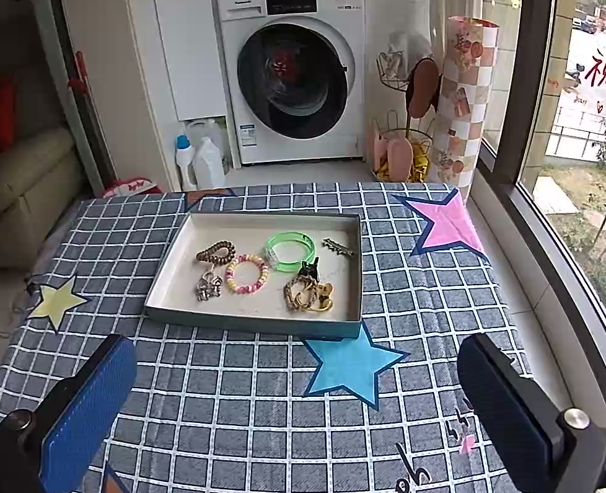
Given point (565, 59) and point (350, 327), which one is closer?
point (350, 327)

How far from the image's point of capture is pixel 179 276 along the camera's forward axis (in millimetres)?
561

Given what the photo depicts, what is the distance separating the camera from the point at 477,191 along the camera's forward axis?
1523 millimetres

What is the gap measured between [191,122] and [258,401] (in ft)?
4.958

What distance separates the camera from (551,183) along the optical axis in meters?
1.122

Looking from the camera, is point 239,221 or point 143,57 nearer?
point 239,221

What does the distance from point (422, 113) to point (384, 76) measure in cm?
23.9

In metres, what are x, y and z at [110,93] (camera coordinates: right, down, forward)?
(-0.695, -0.545, 1.172)

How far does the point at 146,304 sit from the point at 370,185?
0.450m

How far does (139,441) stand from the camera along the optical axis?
0.374 m

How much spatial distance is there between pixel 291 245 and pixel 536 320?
0.990 metres

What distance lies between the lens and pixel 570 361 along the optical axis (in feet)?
2.936

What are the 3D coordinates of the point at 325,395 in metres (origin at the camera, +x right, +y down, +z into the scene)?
(0.027, 0.172, 0.418)

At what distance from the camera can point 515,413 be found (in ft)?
0.246

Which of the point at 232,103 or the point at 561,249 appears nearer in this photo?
the point at 561,249

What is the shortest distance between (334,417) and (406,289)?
0.696 ft

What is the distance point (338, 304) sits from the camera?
51.2cm

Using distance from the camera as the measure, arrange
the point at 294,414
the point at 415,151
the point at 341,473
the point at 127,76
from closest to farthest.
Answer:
the point at 341,473 → the point at 294,414 → the point at 127,76 → the point at 415,151

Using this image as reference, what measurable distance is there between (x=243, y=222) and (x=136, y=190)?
38.36 inches

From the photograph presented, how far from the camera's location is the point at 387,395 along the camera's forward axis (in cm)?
41.3

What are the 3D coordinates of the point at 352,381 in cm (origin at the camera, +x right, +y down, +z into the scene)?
(5.9, 15.9, 43.0)

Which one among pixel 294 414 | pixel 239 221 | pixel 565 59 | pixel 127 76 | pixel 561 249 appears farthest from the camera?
pixel 127 76

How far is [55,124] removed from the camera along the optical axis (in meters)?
1.298
